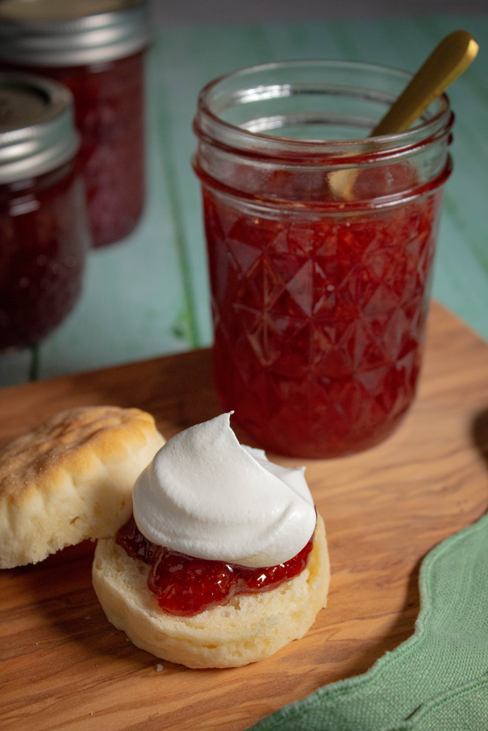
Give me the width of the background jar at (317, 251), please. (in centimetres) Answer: 6.3 cm
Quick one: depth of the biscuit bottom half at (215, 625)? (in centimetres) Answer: 28.6 cm
